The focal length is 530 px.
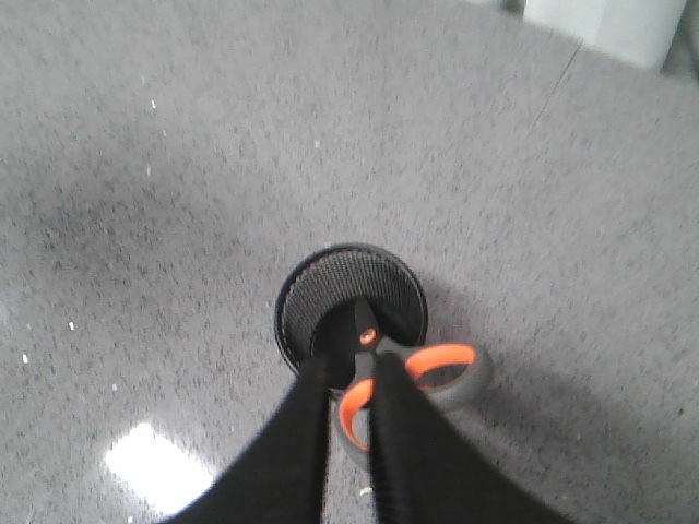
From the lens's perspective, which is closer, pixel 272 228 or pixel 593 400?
pixel 593 400

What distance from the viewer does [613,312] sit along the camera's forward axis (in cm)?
38.6

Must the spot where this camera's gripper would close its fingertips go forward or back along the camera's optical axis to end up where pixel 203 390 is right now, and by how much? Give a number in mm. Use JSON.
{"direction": "forward", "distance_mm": 277}

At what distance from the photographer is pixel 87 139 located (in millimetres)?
497

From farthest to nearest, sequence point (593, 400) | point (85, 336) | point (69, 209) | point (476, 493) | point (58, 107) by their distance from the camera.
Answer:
point (58, 107) → point (69, 209) → point (85, 336) → point (593, 400) → point (476, 493)

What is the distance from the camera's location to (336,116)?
1.572 feet

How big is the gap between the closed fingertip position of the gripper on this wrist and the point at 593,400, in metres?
0.303

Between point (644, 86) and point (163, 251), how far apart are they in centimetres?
42.7

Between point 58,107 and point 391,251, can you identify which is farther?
point 58,107

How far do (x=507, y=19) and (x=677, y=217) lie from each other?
0.769ft

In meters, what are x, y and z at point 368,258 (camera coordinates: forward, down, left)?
(0.326, 0.005, -0.009)

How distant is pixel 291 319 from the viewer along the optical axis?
323 millimetres

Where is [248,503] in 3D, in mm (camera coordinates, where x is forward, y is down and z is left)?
(69, 32, 13)

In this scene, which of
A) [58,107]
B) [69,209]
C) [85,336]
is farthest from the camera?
[58,107]

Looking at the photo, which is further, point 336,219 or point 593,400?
point 336,219

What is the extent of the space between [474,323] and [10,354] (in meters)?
0.358

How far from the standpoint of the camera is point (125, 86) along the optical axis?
0.517m

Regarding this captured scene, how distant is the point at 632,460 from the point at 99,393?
37.3cm

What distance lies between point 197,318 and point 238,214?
9.3 centimetres

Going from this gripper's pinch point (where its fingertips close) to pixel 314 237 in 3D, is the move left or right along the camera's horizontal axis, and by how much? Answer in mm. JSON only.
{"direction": "left", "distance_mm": 33}

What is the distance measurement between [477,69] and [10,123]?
1.447 feet

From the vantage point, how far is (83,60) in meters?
0.535

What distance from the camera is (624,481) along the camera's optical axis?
343 mm

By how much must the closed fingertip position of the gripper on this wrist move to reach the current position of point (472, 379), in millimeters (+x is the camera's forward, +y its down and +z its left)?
(110, 23, -49)

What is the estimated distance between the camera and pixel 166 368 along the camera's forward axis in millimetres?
404

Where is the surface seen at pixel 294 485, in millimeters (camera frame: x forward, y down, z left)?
(73, 32, 8)

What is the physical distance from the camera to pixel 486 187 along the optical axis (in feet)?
1.433
